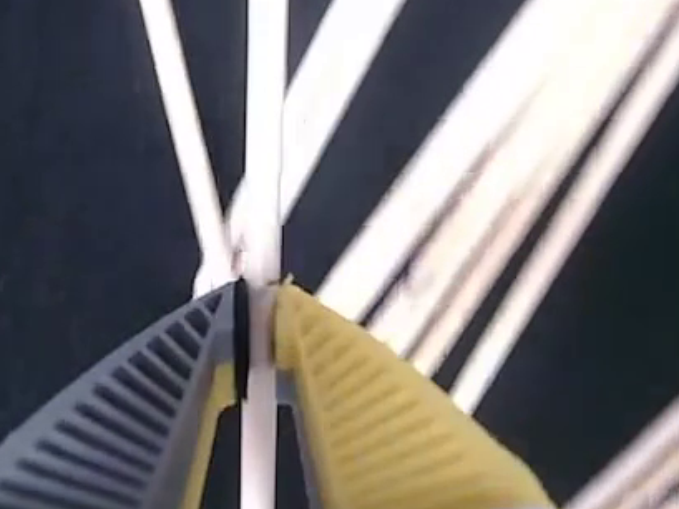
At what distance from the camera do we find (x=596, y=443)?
21.5cm

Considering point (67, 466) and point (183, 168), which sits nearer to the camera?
point (67, 466)

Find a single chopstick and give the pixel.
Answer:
[264,48]

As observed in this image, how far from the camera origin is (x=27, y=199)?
0.568ft

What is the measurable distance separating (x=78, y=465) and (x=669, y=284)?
0.511ft

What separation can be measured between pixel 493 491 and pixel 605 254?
11.5 centimetres

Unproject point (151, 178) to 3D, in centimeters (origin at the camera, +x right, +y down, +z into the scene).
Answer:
(-4.4, -1.8, 17.3)

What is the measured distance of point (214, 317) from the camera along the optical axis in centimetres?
12.1

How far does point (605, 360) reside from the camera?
0.670 ft

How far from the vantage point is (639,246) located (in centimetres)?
19.1

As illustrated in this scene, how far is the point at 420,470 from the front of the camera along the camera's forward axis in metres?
0.092

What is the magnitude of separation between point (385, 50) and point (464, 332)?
7.5cm

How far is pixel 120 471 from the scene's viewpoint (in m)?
0.089

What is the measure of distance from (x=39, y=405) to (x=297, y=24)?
0.120m

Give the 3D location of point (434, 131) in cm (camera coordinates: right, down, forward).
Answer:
(2.2, -2.8, 17.3)

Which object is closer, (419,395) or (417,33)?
(419,395)

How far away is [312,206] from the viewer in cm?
17.9
